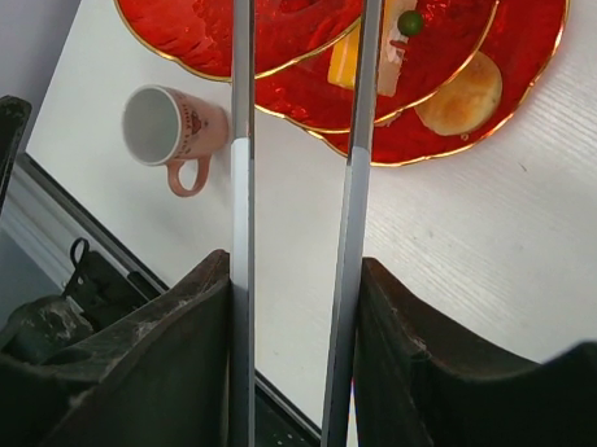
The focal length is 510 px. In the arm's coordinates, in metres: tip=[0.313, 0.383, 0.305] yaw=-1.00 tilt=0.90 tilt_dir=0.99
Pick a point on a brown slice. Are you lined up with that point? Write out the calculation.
Brown slice: at (466, 103)
Going straight down, the gripper lands at: (464, 198)
Error right in the image ≈ 0.008 m
Error up in the image ≈ 0.071 m
Image right, in the arm's axes = (cos(yaw), sin(yaw)) = (cos(-1.00), sin(-1.00)) = (0.540, -0.841)
Image up, in the arm's axes = (-sin(yaw), cos(yaw)) = (0.841, 0.540)
Move = error right × image right + error up × image up = 0.008 × (0.540, -0.841) + 0.071 × (0.841, 0.540) = (0.064, 0.032) m
Target = tip + move = (0.313, 0.383) + (0.064, 0.032) = (0.377, 0.415) m
Length of the move = √(0.064² + 0.032²) = 0.072 m
Lined up (within 0.02 m)? 0.072 ≥ 0.02, so no
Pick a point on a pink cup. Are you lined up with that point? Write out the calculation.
Pink cup: at (155, 117)
Going straight down, the gripper lands at: (464, 198)
Error right in the image ≈ -0.265 m
Error up in the image ≈ 0.068 m
Image right, in the arm's axes = (cos(yaw), sin(yaw)) = (cos(-1.00), sin(-1.00)) = (0.540, -0.841)
Image up, in the arm's axes = (-sin(yaw), cos(yaw)) = (0.841, 0.540)
Move = error right × image right + error up × image up = -0.265 × (0.540, -0.841) + 0.068 × (0.841, 0.540) = (-0.086, 0.260) m
Target = tip + move = (0.313, 0.383) + (-0.086, 0.260) = (0.227, 0.643) m
Length of the move = √((-0.086)² + 0.260²) = 0.274 m
Lined up (within 0.02 m)? 0.274 ≥ 0.02, so no
